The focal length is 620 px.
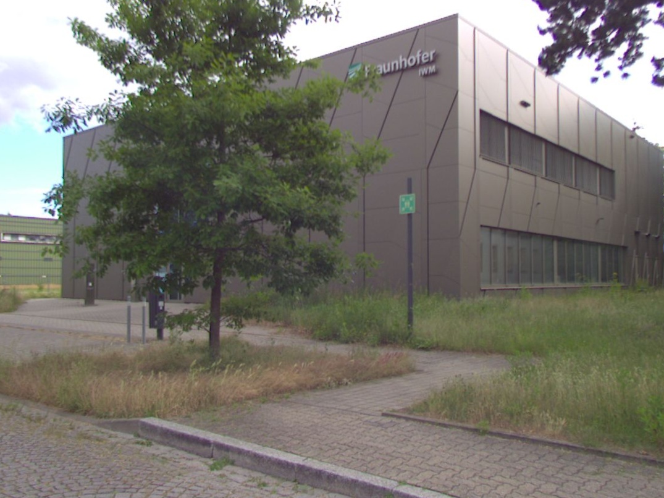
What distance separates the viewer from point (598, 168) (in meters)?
33.0

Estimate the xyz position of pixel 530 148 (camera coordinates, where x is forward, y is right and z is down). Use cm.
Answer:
(2583, 822, -404)

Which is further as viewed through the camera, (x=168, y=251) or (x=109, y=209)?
(x=109, y=209)

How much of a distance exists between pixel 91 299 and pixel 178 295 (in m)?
22.3

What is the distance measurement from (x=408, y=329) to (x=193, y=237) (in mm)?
6708

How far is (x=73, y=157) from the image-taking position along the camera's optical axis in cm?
3737

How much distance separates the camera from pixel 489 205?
22385 mm

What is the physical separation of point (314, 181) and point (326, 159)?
38.1 inches

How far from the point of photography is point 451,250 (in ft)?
68.2

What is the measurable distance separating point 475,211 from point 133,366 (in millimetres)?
14108

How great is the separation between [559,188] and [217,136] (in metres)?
22.6

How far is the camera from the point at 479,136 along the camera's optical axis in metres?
22.1

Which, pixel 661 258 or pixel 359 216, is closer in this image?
pixel 359 216

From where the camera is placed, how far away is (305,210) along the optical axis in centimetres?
844

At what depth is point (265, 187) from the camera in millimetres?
7963

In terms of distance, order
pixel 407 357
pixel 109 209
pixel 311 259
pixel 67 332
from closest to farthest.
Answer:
pixel 109 209
pixel 311 259
pixel 407 357
pixel 67 332

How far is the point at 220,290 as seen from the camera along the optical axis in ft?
32.2

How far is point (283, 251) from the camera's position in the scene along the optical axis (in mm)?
9921

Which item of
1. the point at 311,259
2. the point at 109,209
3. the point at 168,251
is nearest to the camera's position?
the point at 168,251

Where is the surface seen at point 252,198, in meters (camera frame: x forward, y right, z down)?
(7.64, -1.00, -0.61)

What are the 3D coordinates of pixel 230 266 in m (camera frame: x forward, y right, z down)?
(11.12, -1.84, 0.31)

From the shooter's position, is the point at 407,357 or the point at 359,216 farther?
the point at 407,357

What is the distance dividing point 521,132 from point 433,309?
10.8 metres
